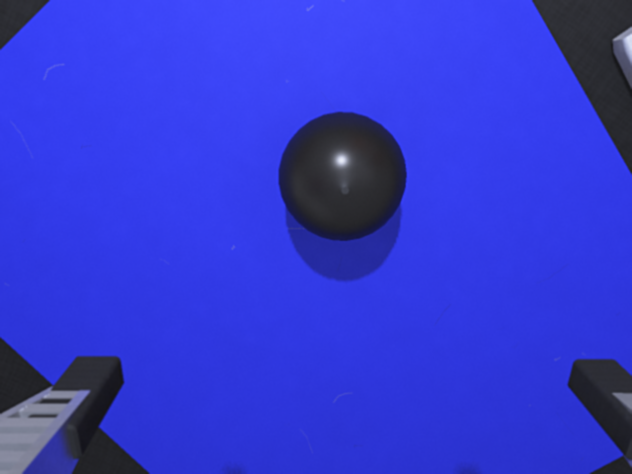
**Question:** Distance the end effector must still advance to come level with the ball, in inches?
**Answer:** Looks like 4.2 inches.

**Question:** I'm the arm. In my wrist camera, how far is the ball above or below where I'm pointing, in inches?
**Answer:** 0.8 inches up in the tool frame.

**Question:** What's the planar correction from the current tool axis to the spot at pixel column 205, row 36, in inches?
**Answer:** 2.4 inches left and 3.1 inches up in the gripper frame.

**Question:** Determine the left-right offset of the spot at pixel column 16, row 280 from the fingertips. In inches, please.
**Answer:** Approximately 7.4 inches left.

**Question:** How much more must the gripper move forward for its fingers to be level with the spot at pixel column 205, row 36, in inches?
**Answer:** 6.9 inches in the pointing direction.

**Question:** Vertical misalignment, gripper frame, to the spot at pixel column 418, row 432: how much and which way, in inches?
**Answer:** That's 6.7 inches down, gripper frame.

